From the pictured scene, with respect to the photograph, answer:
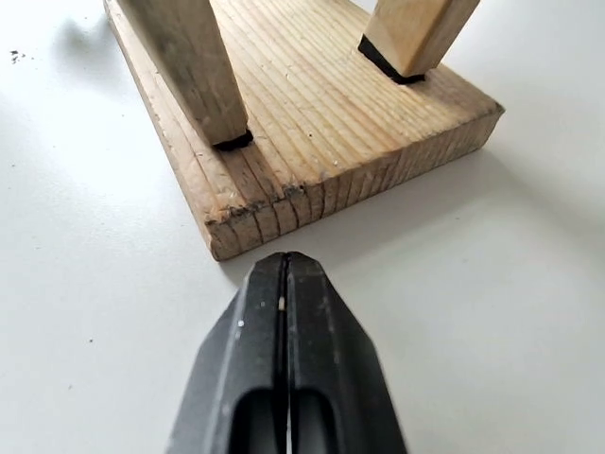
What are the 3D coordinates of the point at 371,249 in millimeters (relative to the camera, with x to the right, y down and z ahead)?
(32, 2, 116)

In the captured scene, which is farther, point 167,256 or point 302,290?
point 167,256

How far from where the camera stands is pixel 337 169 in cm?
11.1

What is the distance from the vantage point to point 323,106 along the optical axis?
0.128 metres

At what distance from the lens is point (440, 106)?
13.1cm

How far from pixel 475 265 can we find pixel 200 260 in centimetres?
10.6

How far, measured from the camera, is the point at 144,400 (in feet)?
0.278

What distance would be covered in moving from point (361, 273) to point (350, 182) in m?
0.037

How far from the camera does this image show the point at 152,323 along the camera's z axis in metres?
0.096

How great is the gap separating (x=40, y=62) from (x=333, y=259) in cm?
23.3

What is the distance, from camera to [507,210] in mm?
124

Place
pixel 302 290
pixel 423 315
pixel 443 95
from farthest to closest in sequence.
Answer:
pixel 443 95 > pixel 423 315 > pixel 302 290

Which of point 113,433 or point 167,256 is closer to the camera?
point 113,433

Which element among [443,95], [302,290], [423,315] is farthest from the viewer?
[443,95]

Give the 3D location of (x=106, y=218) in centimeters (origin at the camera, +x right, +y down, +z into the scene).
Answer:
(-7.7, -1.0, 11.8)

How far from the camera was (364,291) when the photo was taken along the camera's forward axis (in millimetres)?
107

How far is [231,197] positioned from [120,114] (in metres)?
0.100

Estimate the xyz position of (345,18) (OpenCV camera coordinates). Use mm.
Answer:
(32, -139, 177)

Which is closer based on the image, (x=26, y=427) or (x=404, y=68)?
(x=26, y=427)

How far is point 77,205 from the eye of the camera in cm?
12.2

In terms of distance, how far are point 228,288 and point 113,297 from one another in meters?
0.040

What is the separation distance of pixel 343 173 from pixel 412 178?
46 millimetres

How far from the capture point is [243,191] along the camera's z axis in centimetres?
10.5
